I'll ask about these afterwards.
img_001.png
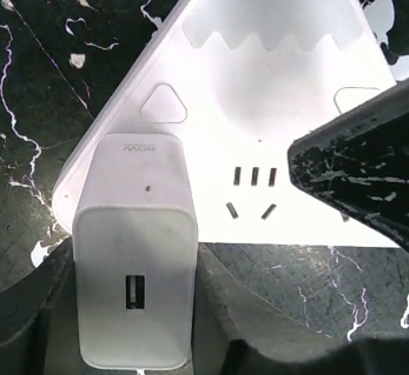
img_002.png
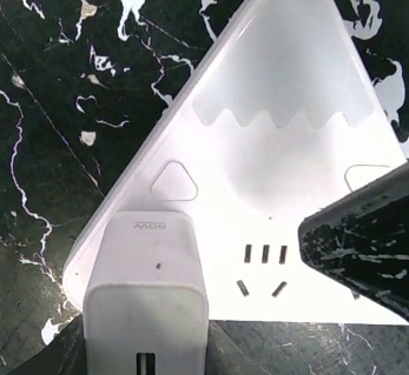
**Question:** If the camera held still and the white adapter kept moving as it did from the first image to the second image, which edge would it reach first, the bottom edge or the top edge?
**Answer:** the bottom edge

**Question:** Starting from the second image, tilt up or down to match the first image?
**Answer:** down

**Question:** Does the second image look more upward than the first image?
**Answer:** yes

